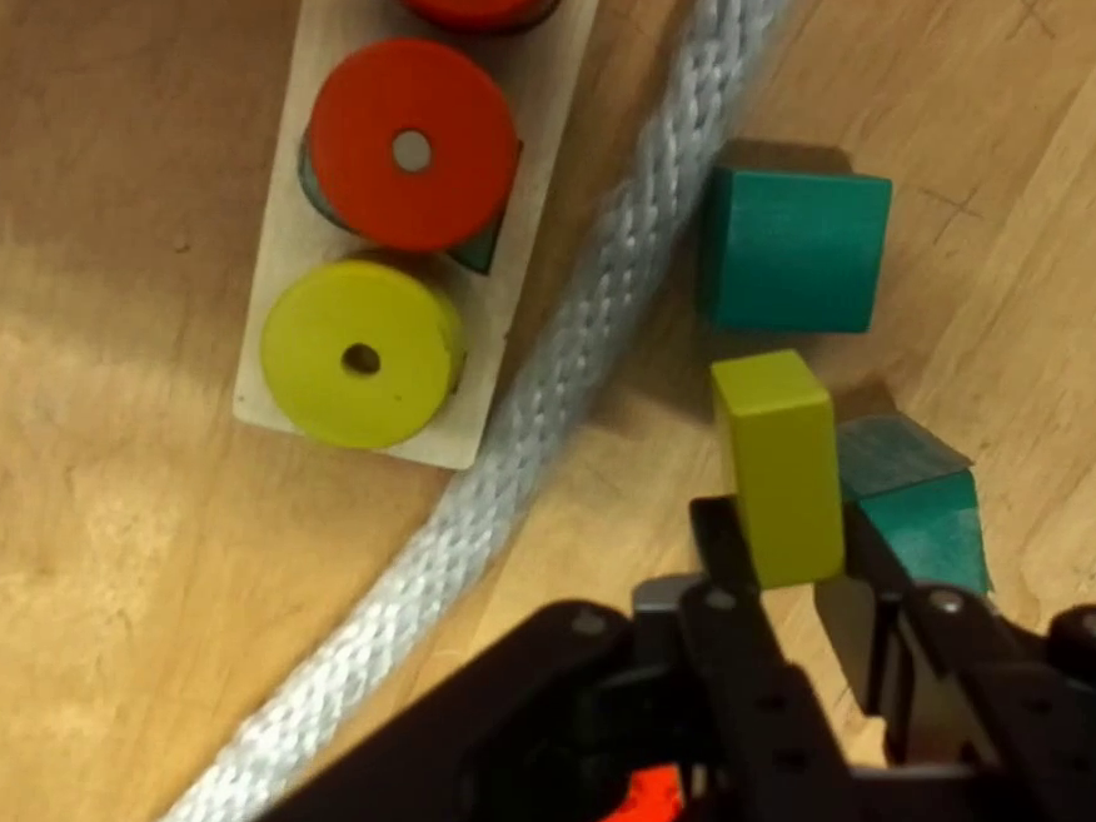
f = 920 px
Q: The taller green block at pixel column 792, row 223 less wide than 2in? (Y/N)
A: Y
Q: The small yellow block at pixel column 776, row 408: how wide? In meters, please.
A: Maybe 0.017m.
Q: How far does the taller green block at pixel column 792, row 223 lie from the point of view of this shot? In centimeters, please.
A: It's about 18.6cm away.
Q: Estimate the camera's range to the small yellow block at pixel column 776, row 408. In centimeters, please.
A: Its depth is about 14.7cm.
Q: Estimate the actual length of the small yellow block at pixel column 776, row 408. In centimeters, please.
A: close to 4.0cm
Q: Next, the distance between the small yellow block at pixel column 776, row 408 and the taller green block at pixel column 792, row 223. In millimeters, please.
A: Just about 56mm.
